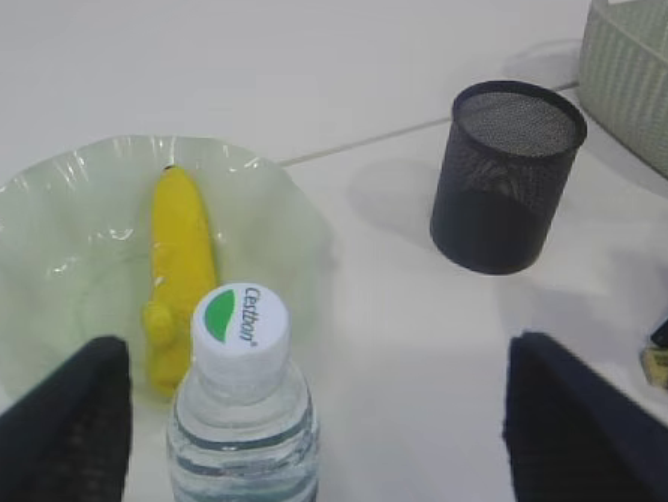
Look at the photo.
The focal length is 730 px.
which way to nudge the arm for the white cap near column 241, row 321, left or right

left

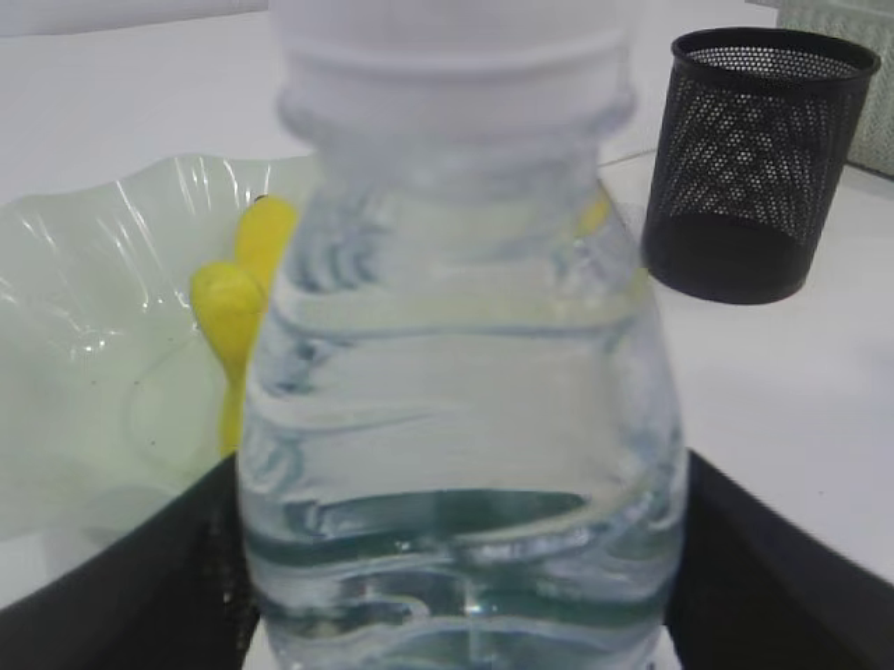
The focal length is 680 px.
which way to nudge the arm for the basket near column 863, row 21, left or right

right

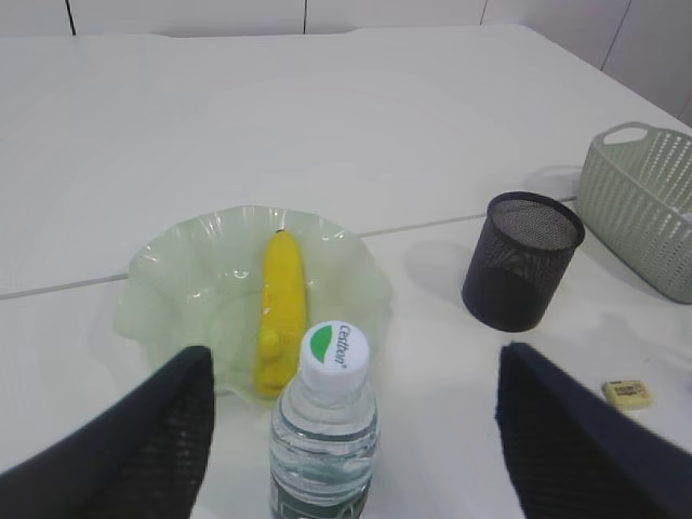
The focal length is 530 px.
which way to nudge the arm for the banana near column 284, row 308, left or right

left

